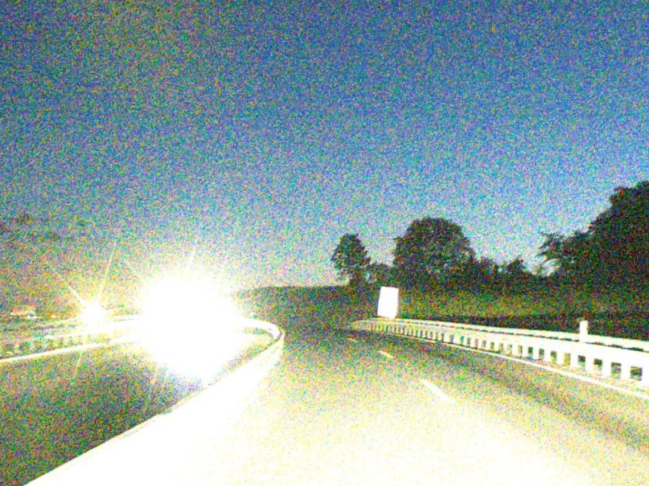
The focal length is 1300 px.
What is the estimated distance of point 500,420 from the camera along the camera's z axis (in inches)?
704

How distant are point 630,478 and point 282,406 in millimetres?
8561

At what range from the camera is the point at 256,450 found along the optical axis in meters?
13.9

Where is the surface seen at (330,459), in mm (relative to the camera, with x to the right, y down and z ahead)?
(63, 2071, 12927)

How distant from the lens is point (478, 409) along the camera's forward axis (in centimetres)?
1976

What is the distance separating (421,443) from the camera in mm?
14592

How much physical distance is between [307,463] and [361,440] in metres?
2.39

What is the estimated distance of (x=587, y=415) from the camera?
18806 mm

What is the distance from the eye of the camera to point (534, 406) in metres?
20.7

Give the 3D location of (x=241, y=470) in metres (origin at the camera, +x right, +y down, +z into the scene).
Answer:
(-0.77, 2.03, 12.15)

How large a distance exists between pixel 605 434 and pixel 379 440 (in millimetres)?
3150

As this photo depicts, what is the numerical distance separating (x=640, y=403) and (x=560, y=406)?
1.68m

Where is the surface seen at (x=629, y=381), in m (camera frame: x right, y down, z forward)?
(6.61, 2.86, 27.71)

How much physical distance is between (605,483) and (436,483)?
155 cm

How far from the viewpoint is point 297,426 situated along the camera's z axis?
54.8 feet

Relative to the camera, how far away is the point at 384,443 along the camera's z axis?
47.5 feet

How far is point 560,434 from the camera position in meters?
16.1
